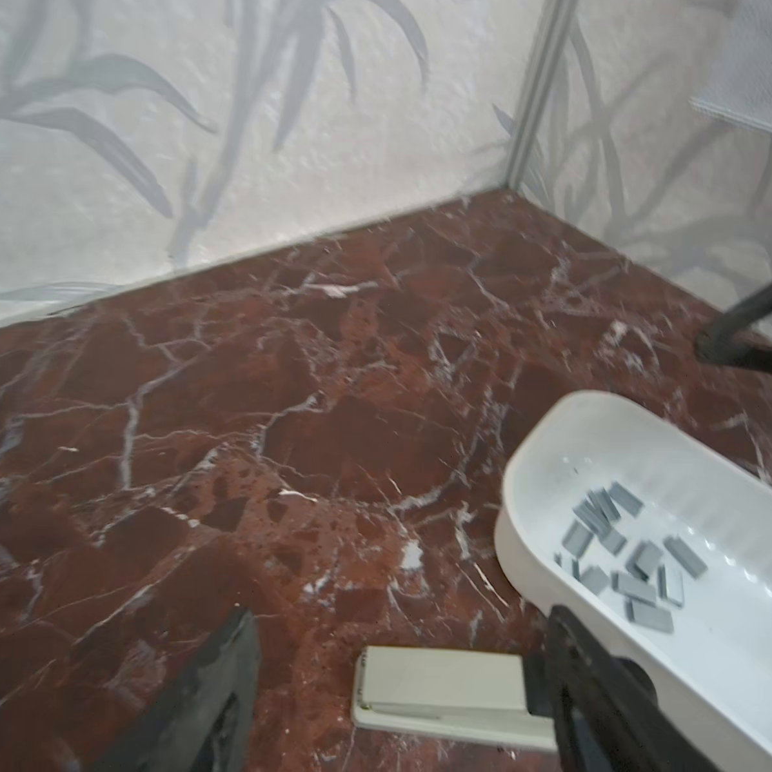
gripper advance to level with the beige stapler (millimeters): 69
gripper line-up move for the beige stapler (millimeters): right: 21 / down: 138
